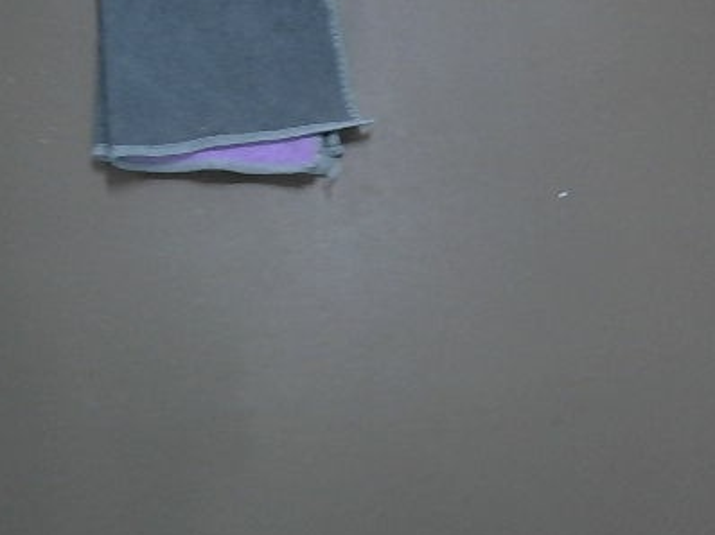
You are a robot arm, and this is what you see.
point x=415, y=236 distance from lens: 42.2 cm
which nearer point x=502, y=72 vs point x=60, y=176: Point x=60, y=176
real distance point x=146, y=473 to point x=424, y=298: 15.5 cm
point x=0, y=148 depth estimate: 39.9 cm
